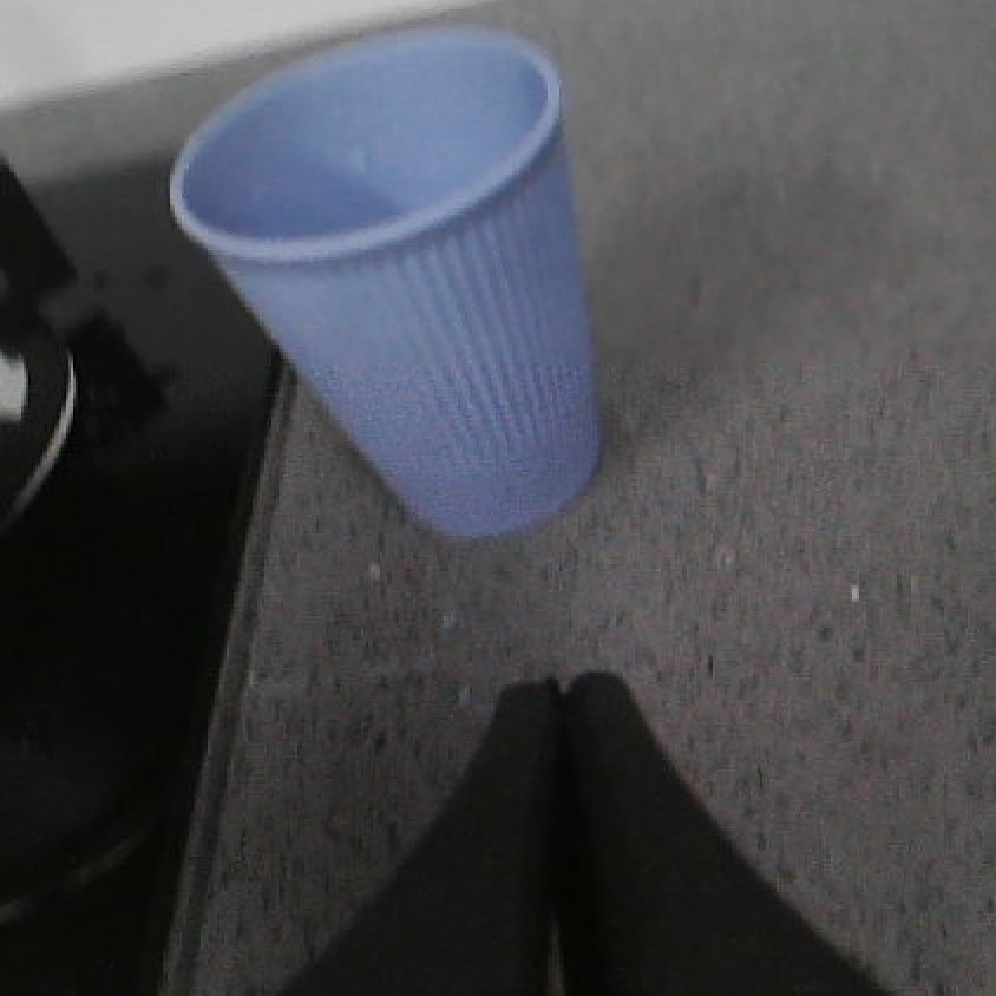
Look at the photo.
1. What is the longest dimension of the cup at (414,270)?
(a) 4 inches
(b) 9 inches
a
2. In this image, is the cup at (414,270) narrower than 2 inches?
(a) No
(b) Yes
a
